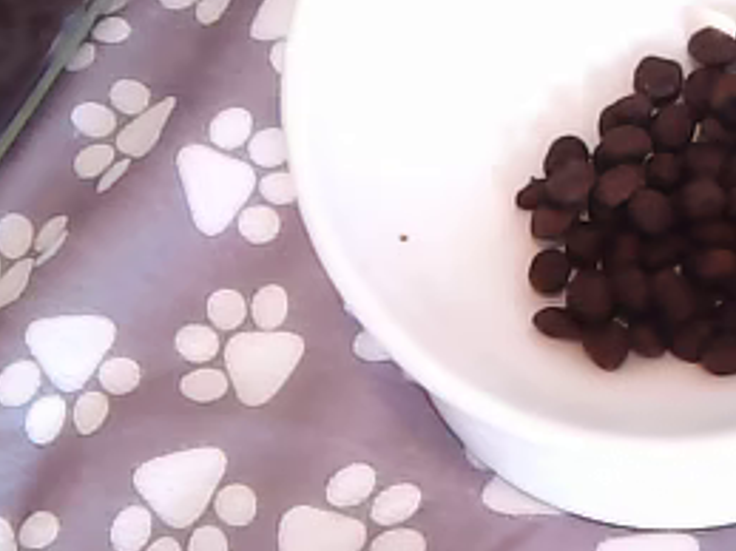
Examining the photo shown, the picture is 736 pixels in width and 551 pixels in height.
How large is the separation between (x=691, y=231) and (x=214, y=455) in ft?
0.392

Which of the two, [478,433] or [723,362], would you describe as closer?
[723,362]

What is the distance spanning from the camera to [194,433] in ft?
0.975

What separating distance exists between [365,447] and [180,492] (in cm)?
4.4

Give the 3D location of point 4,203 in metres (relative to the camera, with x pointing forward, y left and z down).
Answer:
(0.341, 0.094, -0.019)

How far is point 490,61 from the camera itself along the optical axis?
0.845 feet

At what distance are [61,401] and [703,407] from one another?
15.7cm

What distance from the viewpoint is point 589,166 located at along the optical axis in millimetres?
250

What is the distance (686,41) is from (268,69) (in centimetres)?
11.2

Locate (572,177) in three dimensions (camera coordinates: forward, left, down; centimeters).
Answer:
(24.8, -3.9, -1.9)

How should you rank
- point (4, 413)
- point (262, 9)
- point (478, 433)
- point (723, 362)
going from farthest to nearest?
point (262, 9) → point (4, 413) → point (478, 433) → point (723, 362)

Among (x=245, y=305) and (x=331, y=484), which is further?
(x=245, y=305)

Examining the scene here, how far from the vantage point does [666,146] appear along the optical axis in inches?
9.87

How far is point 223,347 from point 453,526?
0.239ft

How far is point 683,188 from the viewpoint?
0.246 metres

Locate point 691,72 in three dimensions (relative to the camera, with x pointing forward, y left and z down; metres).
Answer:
(0.256, -0.064, -0.040)

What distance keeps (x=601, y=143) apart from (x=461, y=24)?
1.41 inches

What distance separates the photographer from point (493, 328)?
0.784 ft

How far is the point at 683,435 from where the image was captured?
0.698 ft

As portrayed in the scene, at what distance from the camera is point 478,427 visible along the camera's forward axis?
0.872 feet

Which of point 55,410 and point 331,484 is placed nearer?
point 331,484

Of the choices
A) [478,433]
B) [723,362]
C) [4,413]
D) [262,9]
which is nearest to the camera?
[723,362]

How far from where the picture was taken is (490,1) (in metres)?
0.255
